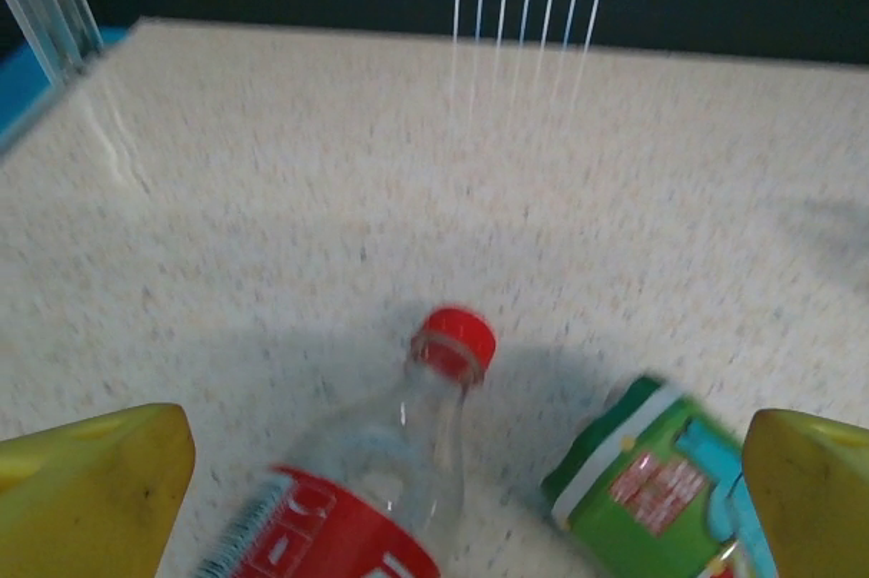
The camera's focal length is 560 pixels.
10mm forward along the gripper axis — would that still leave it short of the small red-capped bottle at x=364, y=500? Yep
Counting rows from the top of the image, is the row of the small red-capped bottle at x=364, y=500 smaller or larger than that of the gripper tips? Larger
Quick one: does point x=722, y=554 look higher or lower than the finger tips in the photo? Lower
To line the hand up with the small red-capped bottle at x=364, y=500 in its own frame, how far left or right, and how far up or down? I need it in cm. 2.7cm left / 5.9cm down
